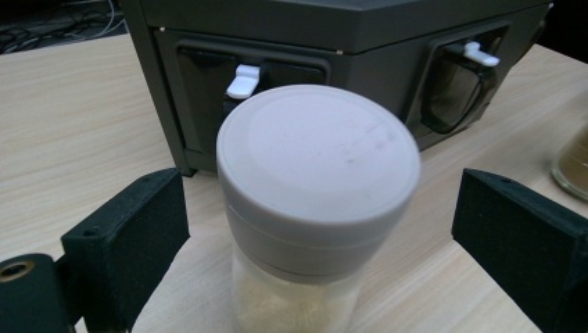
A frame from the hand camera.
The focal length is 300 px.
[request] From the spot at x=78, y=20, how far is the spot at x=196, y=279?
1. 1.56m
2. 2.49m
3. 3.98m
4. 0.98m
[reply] 2.
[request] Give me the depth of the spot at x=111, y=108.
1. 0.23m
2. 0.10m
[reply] 1.
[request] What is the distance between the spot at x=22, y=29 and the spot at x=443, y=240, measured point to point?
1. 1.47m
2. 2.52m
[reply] 2.
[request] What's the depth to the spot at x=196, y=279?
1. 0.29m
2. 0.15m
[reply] 2.
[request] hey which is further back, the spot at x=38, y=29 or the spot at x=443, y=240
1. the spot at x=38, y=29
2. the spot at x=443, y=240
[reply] 1.
